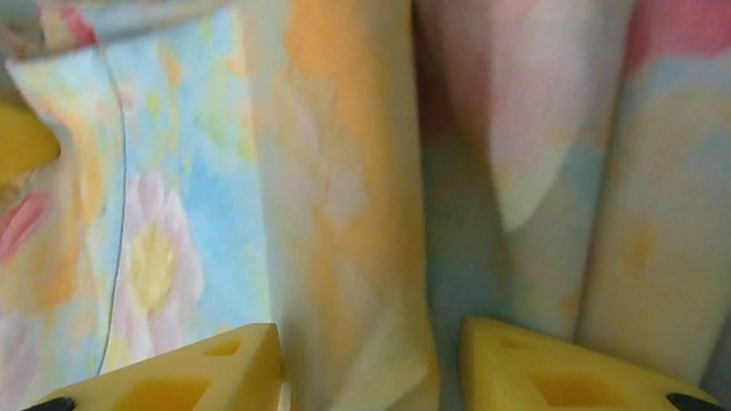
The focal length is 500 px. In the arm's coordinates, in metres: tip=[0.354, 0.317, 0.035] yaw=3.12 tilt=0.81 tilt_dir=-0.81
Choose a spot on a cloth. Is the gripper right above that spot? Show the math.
Cloth: at (584, 202)
Where the gripper would land: (369, 343)
Error right in the image ≈ 0.037 m
Error up in the image ≈ 0.026 m
Image right, in the arm's axes = (cos(yaw), sin(yaw)) = (cos(3.12), sin(3.12)) = (-1.000, 0.022)
Image up, in the arm's axes = (-sin(yaw), cos(yaw)) = (-0.022, -1.000)
Move = error right × image right + error up × image up = 0.037 × (-1.000, 0.022) + 0.026 × (-0.022, -1.000) = (-0.038, -0.025) m
New position = tip + move = (0.354, 0.317) + (-0.038, -0.025) = (0.316, 0.292) m
Length of the move = √((-0.038)² + (-0.025)²) = 0.045 m
Lined up (within 0.02 m)? 0.045 ≥ 0.02, so no
